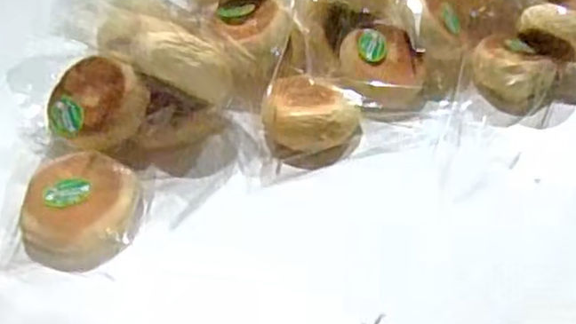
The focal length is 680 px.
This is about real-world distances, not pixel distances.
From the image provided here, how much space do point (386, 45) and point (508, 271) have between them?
258 millimetres

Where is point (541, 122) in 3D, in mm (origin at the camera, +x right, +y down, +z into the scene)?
(265, -41, 685)

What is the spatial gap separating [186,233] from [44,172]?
0.422 feet

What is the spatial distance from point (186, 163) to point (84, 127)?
0.321 feet

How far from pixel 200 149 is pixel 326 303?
0.679ft

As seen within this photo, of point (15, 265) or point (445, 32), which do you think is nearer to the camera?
point (15, 265)

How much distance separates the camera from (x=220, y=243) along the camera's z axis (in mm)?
603

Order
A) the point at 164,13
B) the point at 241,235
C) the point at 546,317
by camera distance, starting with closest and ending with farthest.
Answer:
the point at 546,317, the point at 241,235, the point at 164,13

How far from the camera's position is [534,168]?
2.127 feet

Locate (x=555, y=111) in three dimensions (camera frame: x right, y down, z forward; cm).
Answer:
(28.4, -5.4, 69.7)

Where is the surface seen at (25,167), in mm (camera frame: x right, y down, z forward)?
(-235, 4, 660)

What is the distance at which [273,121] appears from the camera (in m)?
0.665

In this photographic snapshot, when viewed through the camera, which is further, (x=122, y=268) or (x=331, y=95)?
(x=331, y=95)

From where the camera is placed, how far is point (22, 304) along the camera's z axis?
1.823ft

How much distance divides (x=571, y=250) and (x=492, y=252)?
0.075 m

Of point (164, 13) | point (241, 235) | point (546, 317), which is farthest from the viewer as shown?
point (164, 13)

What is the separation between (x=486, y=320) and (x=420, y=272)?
0.226 feet

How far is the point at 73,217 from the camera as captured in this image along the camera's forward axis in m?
0.589

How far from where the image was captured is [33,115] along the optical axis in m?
0.679

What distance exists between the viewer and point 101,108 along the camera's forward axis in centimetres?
63.8

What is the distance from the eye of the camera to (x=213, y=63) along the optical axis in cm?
62.8

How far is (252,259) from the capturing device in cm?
59.5

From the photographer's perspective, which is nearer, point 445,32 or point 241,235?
point 241,235
